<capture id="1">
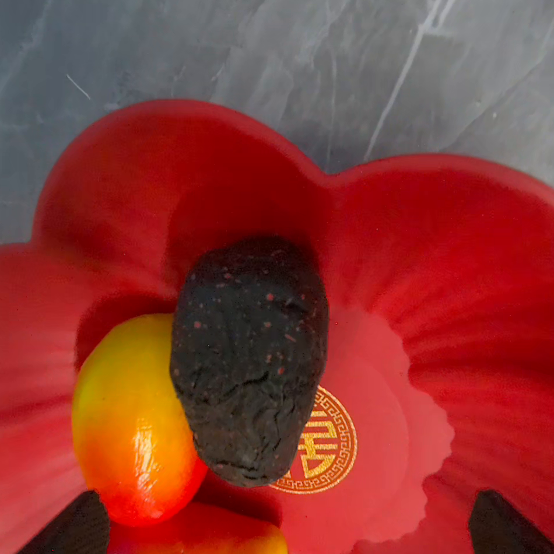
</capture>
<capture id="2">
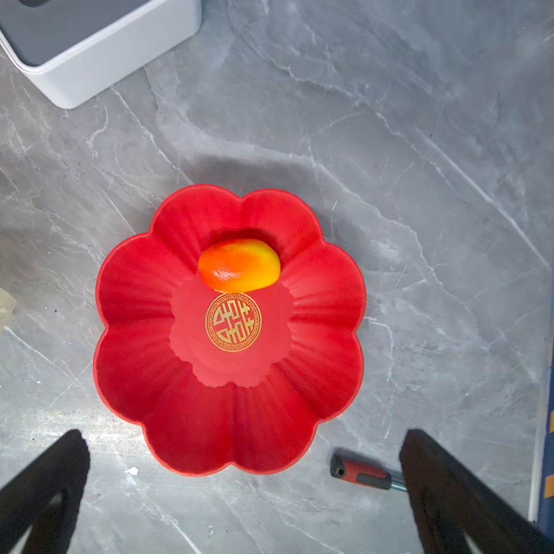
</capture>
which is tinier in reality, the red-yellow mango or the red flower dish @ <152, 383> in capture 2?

red-yellow mango

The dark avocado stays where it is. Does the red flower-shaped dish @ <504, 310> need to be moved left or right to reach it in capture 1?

left

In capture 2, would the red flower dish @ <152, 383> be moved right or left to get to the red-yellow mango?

right

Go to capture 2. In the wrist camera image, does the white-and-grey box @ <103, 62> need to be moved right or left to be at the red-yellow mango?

right

